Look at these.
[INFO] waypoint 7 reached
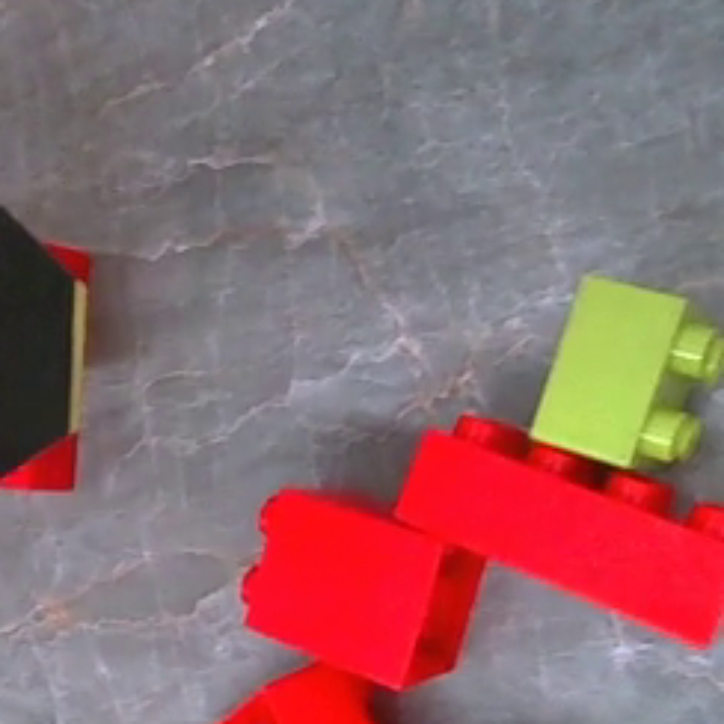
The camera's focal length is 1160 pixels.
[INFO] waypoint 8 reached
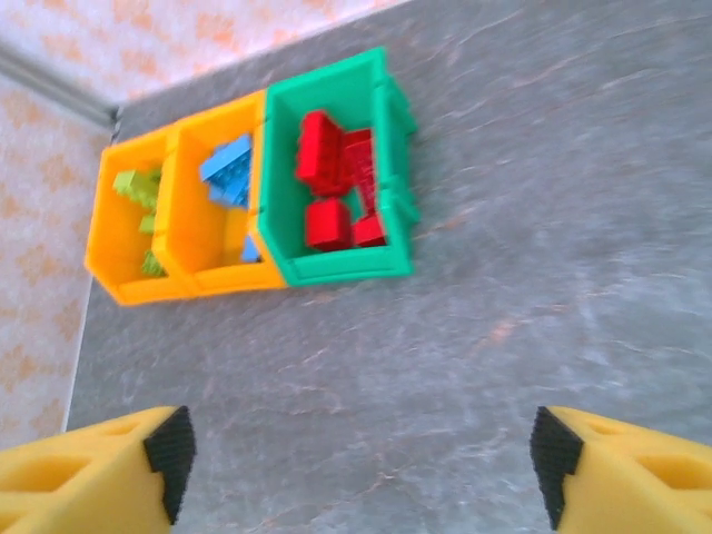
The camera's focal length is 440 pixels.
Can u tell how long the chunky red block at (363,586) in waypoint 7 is 0.047 metres.
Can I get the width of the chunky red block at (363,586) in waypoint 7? 0.033 metres.
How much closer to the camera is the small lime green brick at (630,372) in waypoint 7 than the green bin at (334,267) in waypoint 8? 0.162 metres.
